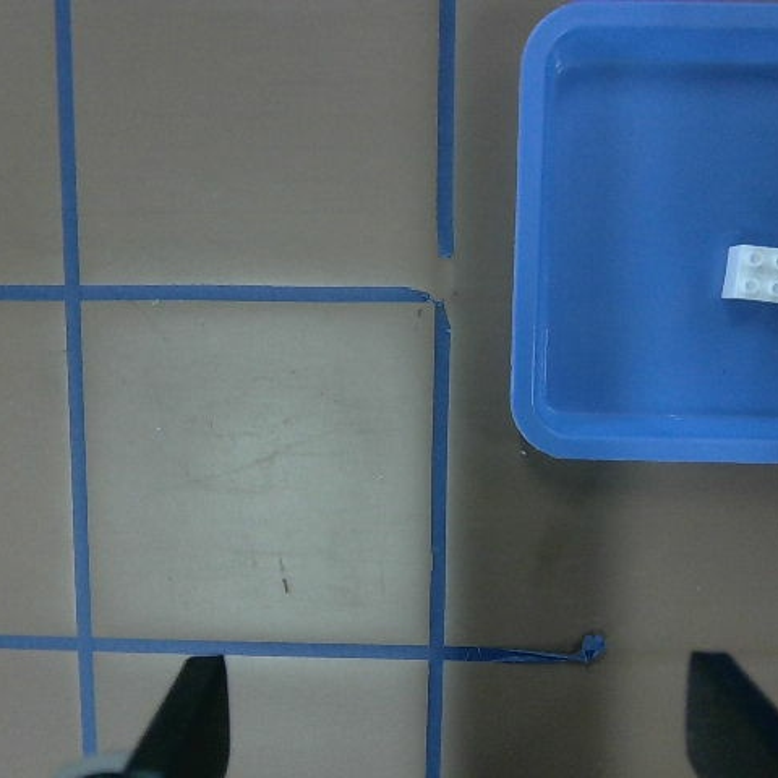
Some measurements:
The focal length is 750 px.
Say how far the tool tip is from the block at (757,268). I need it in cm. about 37.6 cm
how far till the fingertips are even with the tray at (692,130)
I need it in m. about 0.325 m
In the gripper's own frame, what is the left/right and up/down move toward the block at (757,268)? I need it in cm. 19.8 cm to the right; 9.8 cm up
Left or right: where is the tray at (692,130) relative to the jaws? right
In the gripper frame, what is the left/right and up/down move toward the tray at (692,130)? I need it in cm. 16.3 cm to the right; 18.3 cm up
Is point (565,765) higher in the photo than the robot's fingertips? no
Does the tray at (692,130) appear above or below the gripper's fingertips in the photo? above
